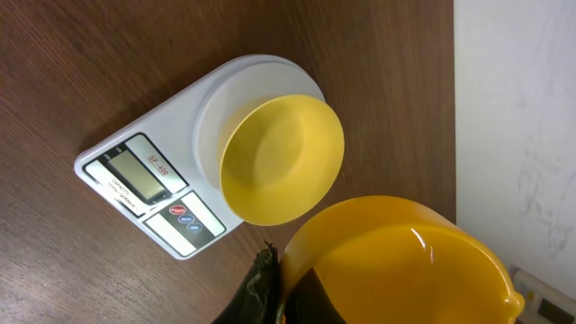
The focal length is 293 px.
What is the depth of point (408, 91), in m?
0.423
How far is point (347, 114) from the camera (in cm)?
37.7
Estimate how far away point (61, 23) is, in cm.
20.2
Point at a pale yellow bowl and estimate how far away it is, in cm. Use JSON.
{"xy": [281, 160], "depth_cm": 29.5}
